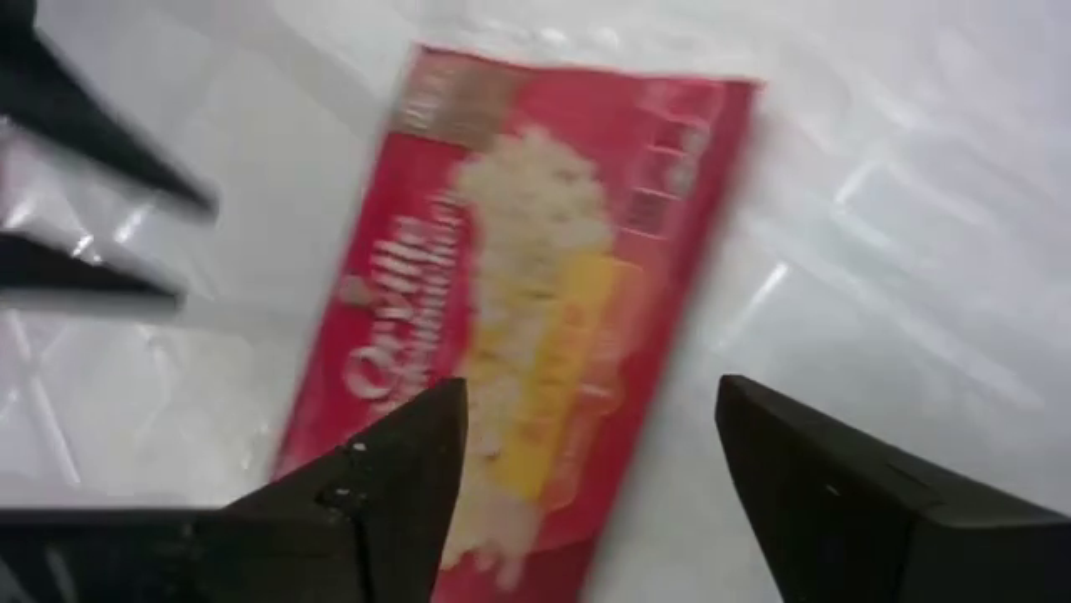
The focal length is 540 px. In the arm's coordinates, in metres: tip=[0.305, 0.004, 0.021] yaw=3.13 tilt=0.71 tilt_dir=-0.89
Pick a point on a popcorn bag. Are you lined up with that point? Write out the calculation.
Popcorn bag: pixel (548, 186)
Going straight down, the gripper lands at: (632, 396)
Offset right in the image ≈ -0.021 m
Offset up in the image ≈ 0.057 m
Image right, in the arm's axes = (cos(yaw), sin(yaw)) = (cos(3.13), sin(3.13)) = (-1.000, 0.012)
Image up, in the arm's axes = (-sin(yaw), cos(yaw)) = (-0.012, -1.000)
Move = offset right · image right + offset up · image up = -0.021 · (-1.000, 0.012) + 0.057 · (-0.012, -1.000) = (0.020, -0.057) m
Target = tip + move = (0.305, 0.004) + (0.020, -0.057) = (0.325, -0.053) m
Distance to move = √(0.020² + (-0.057)²) = 0.060 m
Lined up (within 0.02 m)? 0.060 ≥ 0.02, so no
